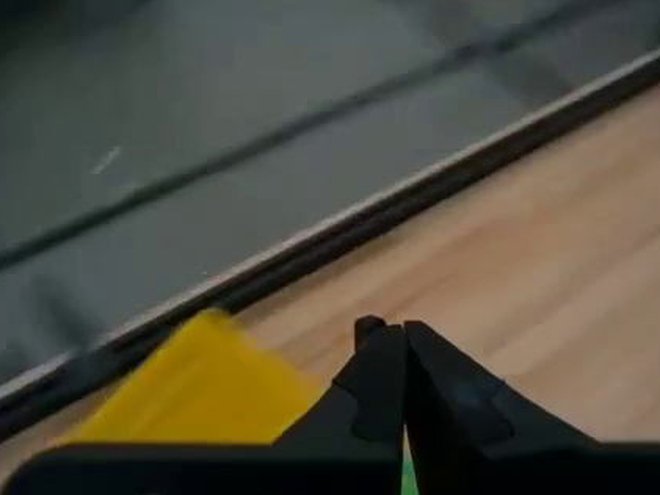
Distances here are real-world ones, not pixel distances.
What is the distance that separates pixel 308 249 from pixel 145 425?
17.2 centimetres

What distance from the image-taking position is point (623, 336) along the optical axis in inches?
14.08

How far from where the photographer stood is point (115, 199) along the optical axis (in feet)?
4.981

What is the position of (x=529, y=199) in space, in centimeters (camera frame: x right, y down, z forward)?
(17.7, -4.3, 44.1)

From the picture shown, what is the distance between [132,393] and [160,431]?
3.1cm

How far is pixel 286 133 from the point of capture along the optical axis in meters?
1.656

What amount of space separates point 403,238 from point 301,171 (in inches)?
45.45

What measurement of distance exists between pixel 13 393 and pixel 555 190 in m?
0.451

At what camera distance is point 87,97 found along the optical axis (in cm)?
181.3

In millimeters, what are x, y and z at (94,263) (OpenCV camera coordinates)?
(-624, 45, 1389)

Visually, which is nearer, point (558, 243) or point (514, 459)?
point (514, 459)

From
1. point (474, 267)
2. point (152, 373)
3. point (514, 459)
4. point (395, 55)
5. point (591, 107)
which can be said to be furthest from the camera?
point (395, 55)

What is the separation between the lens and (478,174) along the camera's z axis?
0.458 metres

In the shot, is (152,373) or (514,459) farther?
(152,373)

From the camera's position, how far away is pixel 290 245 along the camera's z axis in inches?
16.14

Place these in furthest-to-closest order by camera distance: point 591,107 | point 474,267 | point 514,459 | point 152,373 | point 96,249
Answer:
point 96,249, point 591,107, point 474,267, point 152,373, point 514,459

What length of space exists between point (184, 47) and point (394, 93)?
82.8 centimetres

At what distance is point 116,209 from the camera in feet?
4.947

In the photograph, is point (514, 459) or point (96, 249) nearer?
point (514, 459)

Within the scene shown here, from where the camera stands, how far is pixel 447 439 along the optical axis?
70mm

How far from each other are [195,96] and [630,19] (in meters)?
1.708

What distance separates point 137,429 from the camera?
0.319 metres

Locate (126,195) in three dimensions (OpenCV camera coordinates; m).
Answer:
(-0.594, -0.153, 1.528)
